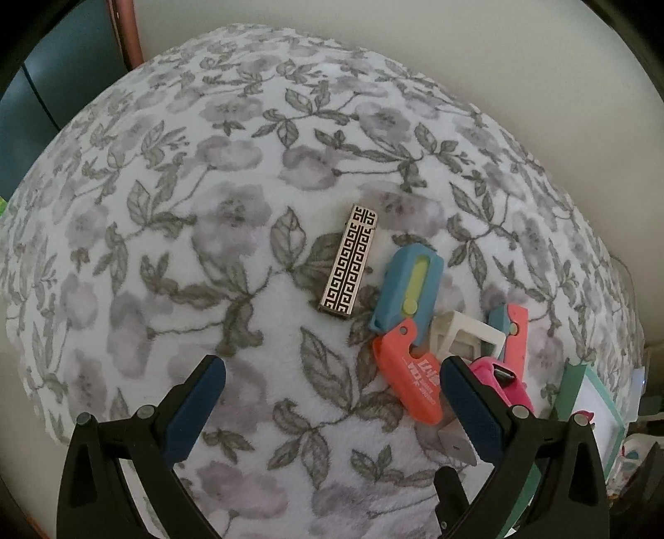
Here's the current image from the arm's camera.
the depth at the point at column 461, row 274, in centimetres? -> Roughly 18.6 centimetres.
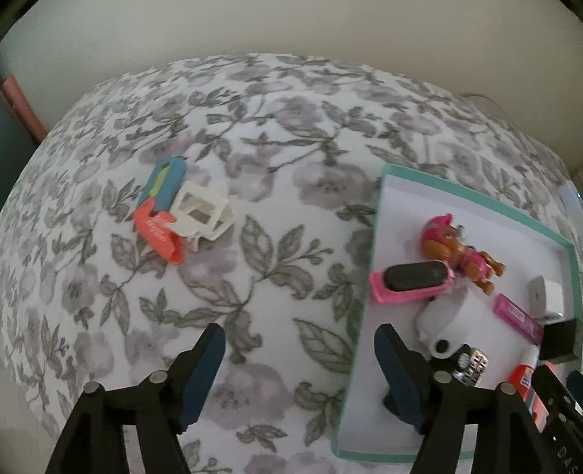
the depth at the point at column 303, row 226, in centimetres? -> Roughly 21.0 centimetres.
